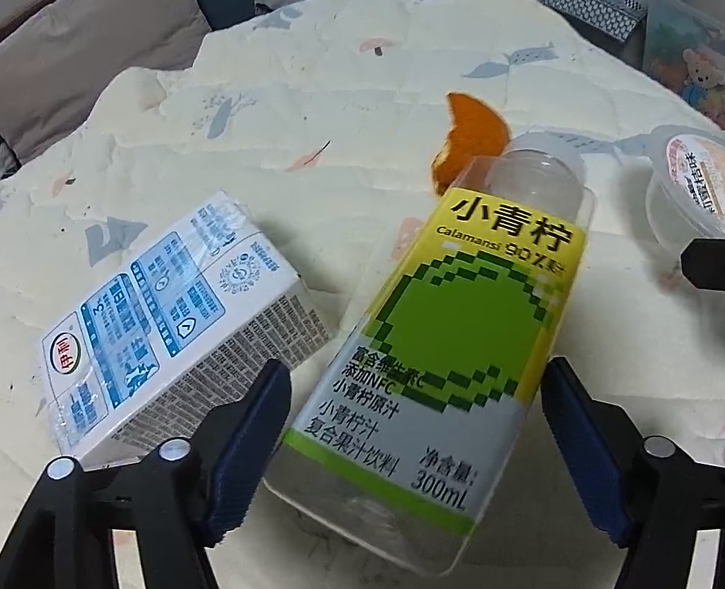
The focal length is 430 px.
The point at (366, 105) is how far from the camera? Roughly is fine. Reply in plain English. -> The depth is 25cm.
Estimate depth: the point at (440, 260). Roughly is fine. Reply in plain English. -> I'd say 12cm.
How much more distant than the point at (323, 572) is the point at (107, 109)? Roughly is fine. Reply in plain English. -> 19cm farther.
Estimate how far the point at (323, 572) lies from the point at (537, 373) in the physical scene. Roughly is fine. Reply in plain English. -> That's roughly 9cm.
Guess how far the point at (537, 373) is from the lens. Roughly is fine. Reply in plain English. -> 10cm, roughly.
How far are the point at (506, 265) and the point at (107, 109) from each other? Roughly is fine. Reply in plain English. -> Best guess: 37cm.
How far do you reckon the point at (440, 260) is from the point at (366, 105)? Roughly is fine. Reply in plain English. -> Approximately 17cm.
